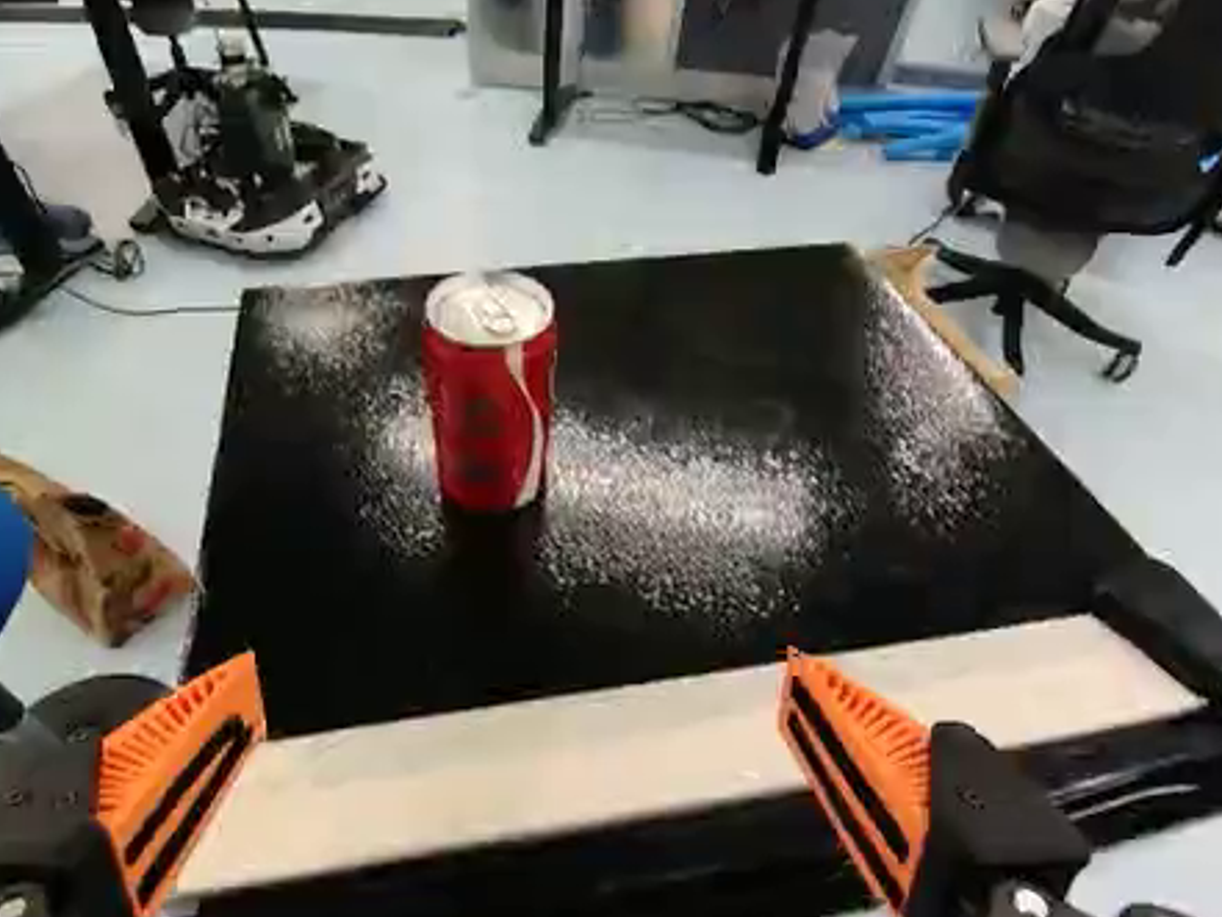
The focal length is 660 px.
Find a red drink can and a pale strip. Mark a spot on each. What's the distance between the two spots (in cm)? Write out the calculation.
Red drink can: at (489, 389), depth ≈ 28.7 cm
Pale strip: at (569, 763), depth ≈ 25.9 cm
Difference in the image plane ≈ 15.6 cm
Depth difference = 28.7 − 25.9 = 2.8 cm
Total distance = √(difference in the image plane² + depth difference²) = √(15.6² + 2.8²) = 15.8 cm
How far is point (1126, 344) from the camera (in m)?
1.666
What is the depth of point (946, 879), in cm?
11.3
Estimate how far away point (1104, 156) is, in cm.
139.0
